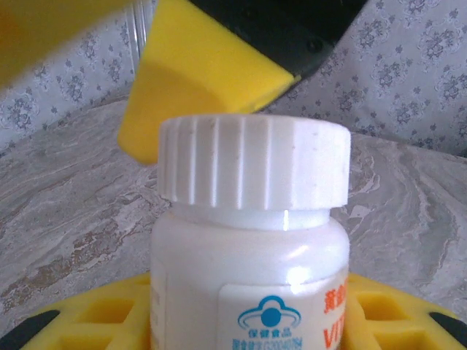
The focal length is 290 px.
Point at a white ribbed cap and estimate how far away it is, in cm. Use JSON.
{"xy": [258, 162], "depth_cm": 4.5}
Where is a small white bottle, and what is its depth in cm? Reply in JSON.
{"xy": [250, 249], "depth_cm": 4.6}
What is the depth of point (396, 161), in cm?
48.5
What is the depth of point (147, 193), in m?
0.375
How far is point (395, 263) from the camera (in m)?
0.317
